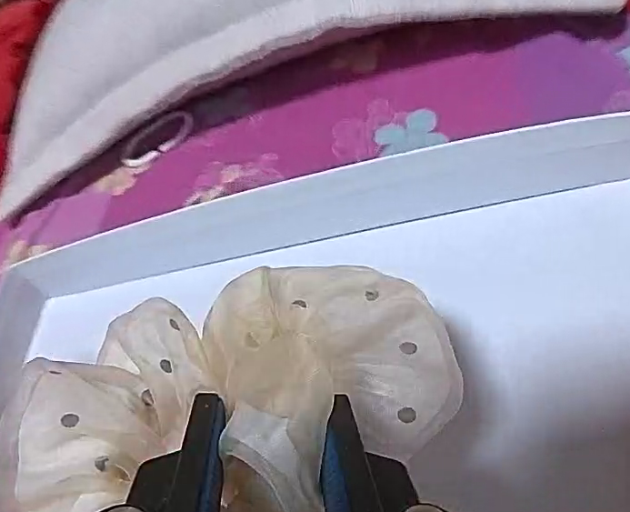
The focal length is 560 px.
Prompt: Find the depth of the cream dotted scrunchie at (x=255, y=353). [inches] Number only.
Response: 5.3

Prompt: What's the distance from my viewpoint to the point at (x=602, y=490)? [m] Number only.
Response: 0.144

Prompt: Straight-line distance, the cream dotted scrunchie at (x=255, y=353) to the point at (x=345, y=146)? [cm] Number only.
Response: 16.6

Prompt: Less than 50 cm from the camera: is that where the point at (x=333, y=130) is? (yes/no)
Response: yes

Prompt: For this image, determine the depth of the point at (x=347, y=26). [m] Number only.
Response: 0.270

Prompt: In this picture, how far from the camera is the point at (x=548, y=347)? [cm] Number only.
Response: 17.7

